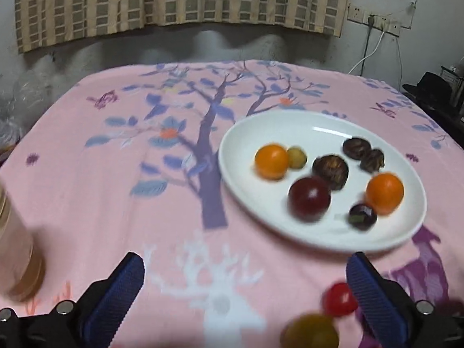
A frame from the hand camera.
### To grasp the dark red plum at (309, 198), what opening width is needed?
A: 2.8 cm B: 4.0 cm C: 2.0 cm D: 5.8 cm
B

### Work out which of the green fruit at (310, 337) and the red tomato at (339, 299) is closer to the camera.
A: the green fruit B: the red tomato
A

### Say the depth of the dark red plum at (309, 198).
A: 5.4 cm B: 22.1 cm C: 44.4 cm D: 11.0 cm
B

